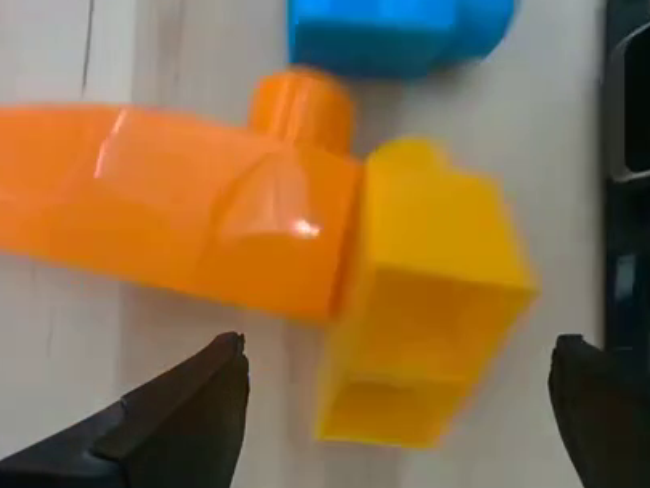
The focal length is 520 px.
Which half of the photo should I crop off to remove the long curved orange block at (195,206), left or right?
=> Left
The long curved orange block at (195,206) sits toward which compass direction, east or west, if this photo was taken with the camera level and looking south?
=> East
